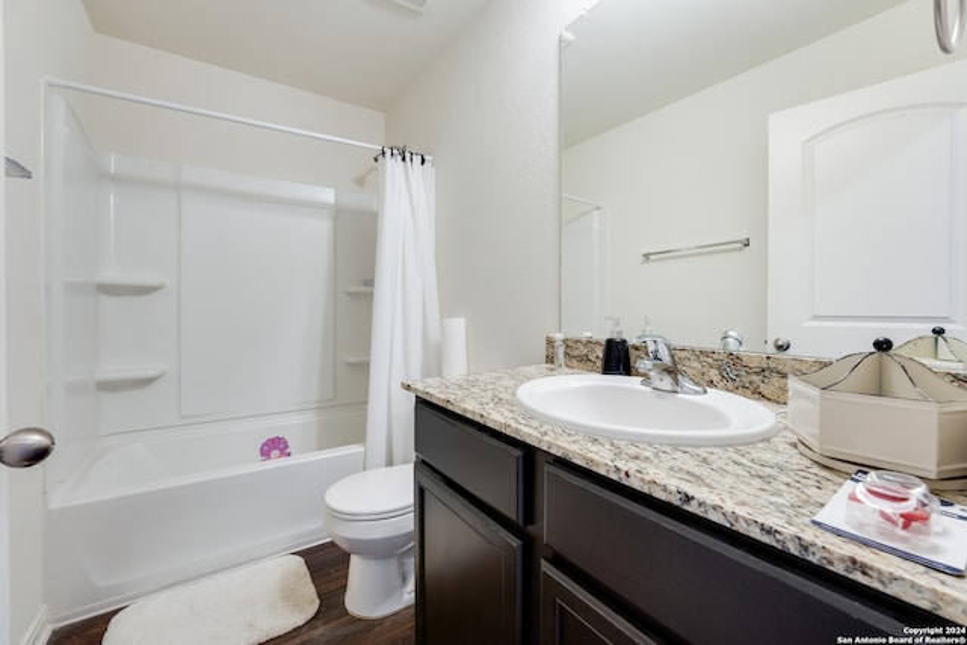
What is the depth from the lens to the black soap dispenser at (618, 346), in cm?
110.4
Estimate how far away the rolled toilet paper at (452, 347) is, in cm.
184.1
